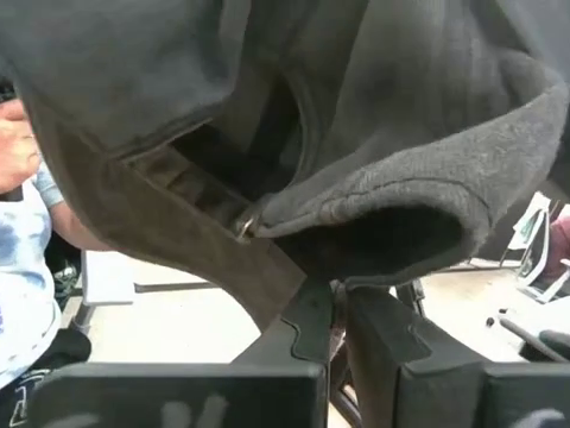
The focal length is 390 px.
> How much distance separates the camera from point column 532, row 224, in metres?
3.076 m
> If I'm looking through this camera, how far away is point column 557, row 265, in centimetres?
291.5 cm
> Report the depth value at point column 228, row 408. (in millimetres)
36 mm
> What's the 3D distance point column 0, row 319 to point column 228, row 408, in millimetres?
682 mm
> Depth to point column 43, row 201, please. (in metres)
0.644 m
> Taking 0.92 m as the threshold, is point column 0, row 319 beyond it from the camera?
No
